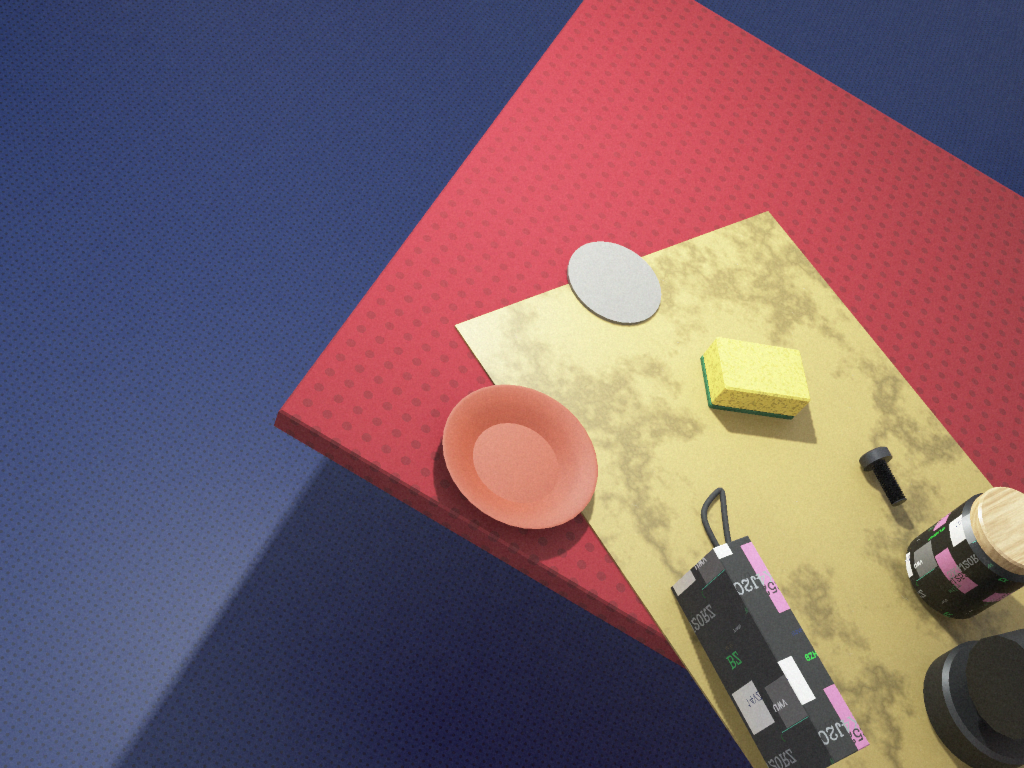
The distance between the camera and the spot at (55, 110) comes out to 1.86 metres.
The distance between the camera and the plate near (520, 456) comes out to 1.05 metres.
The distance between the camera and the box near (766, 660) comes out to 0.94 metres.
The distance between the camera and the jar near (971, 555) comes out to 1.05 metres.
The distance between the camera and the sponge near (754, 379) comes out to 1.14 metres.
The distance between the camera and the spot at (861, 733) comes out to 0.92 metres.
The distance from the camera to the spot at (985, 724) is 1.02 metres.
